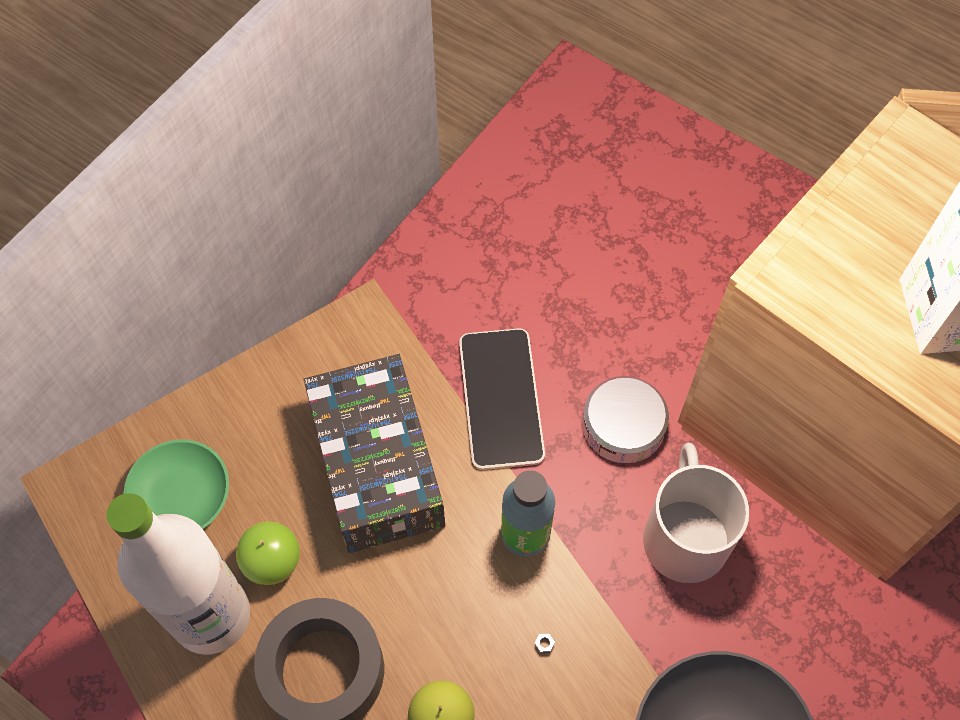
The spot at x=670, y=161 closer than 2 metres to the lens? Yes.
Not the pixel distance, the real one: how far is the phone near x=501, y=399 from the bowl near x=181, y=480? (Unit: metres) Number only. 0.33
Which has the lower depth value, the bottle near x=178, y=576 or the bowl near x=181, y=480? bottle
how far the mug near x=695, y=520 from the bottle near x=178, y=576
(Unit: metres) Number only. 0.51
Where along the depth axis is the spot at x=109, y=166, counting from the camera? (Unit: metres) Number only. 1.21
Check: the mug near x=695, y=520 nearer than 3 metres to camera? Yes.
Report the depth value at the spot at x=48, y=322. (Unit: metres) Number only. 1.27
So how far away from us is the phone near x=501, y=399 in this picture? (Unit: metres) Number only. 1.25
